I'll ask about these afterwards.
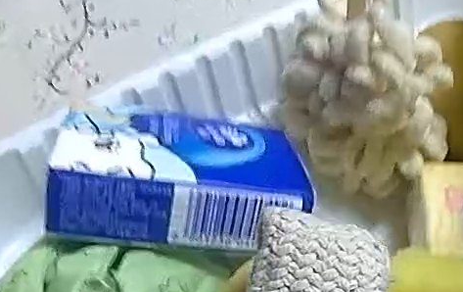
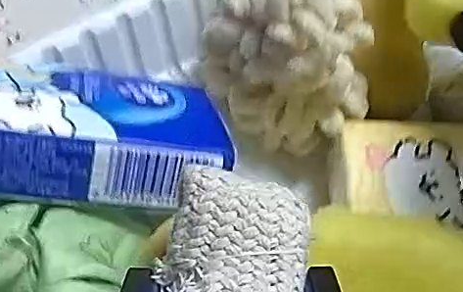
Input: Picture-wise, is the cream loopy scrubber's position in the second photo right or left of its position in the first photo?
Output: Left.
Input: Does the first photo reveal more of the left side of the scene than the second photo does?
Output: Yes.
